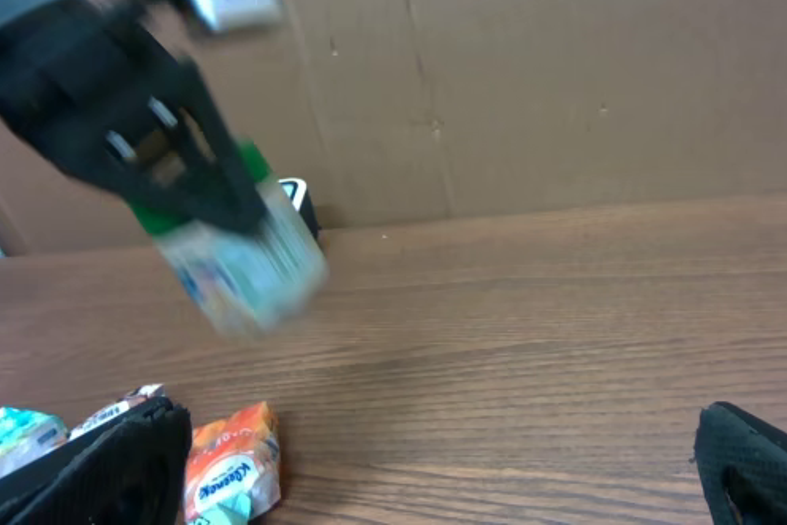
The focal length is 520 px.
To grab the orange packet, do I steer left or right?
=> left
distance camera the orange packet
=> 30.0 cm
